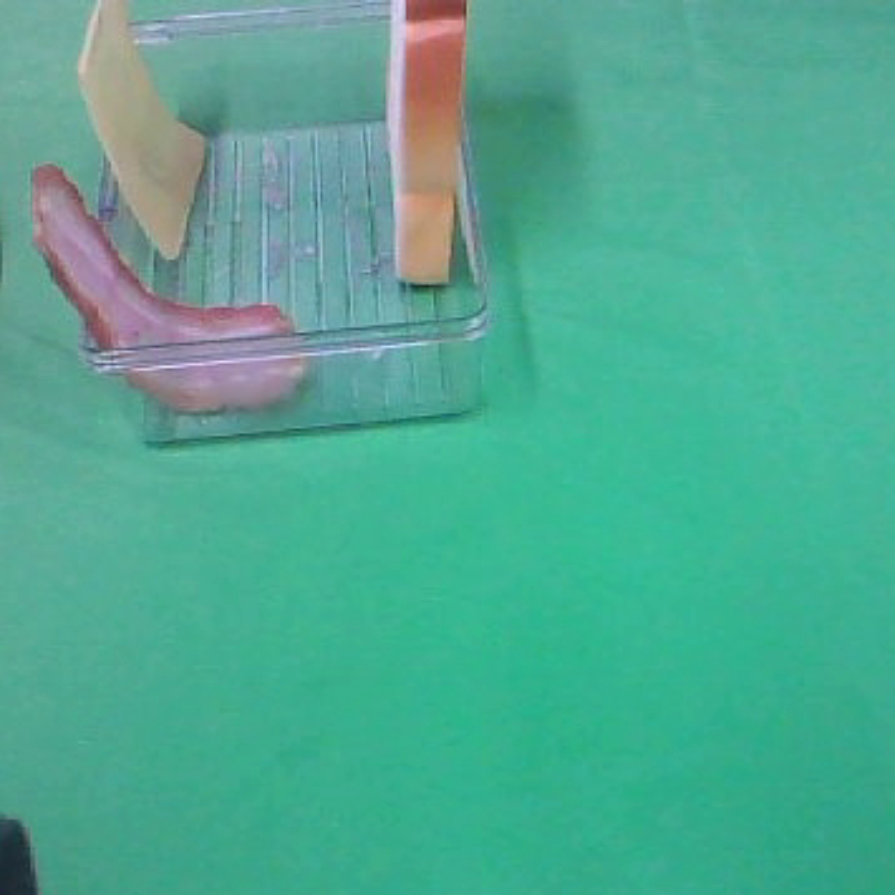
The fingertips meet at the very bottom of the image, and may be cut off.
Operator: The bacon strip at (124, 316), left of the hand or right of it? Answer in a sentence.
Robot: The side of the gripper that the bacon strip at (124, 316) is on is the left.
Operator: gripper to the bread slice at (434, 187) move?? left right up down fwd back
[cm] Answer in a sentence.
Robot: In the end effector's own frame, reaching the bread slice at (434, 187) takes a move of 0.9 centimeters to the left, 3.6 centimeters up and 36.1 centimeters forward.
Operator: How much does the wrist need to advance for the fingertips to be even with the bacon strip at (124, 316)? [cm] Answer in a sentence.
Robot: Counting only the direction the gripper points, the bacon strip at (124, 316) is ahead of the jaw tips by 32.3 centimeters.
